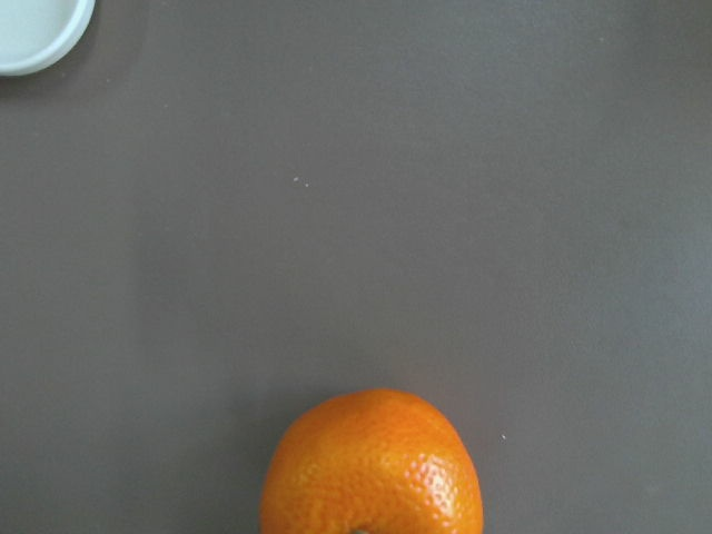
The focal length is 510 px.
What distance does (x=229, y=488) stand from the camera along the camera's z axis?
207 mm

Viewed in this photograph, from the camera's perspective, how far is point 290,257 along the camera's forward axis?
204 mm

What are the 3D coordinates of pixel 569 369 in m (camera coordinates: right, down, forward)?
(0.081, 0.040, 0.196)

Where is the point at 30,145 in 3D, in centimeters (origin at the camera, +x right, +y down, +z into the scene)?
(-13.6, -5.0, 21.3)

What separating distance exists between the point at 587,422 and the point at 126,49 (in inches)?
9.23

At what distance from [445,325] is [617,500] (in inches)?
3.64

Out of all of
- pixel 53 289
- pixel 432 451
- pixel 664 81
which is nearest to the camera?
pixel 432 451

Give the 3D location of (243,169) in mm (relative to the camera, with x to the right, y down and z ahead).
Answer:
(-46, -38, 206)

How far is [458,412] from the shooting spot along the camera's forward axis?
0.199 meters

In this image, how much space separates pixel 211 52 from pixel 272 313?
0.351 feet

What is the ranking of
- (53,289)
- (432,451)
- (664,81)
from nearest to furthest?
(432,451) < (664,81) < (53,289)

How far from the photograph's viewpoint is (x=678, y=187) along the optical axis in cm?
19.2

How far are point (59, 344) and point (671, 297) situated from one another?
0.797ft

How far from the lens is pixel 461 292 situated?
0.199 meters

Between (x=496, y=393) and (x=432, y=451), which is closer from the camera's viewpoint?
(x=432, y=451)

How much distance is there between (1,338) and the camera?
0.706ft

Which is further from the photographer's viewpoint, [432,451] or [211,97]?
[211,97]

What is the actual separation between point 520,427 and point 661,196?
10.2cm

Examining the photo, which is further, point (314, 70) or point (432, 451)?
point (314, 70)

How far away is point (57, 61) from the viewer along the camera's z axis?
0.211 meters

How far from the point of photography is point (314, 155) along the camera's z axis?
203 millimetres

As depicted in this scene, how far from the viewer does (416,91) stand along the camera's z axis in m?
0.199

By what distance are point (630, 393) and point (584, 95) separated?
0.114 meters
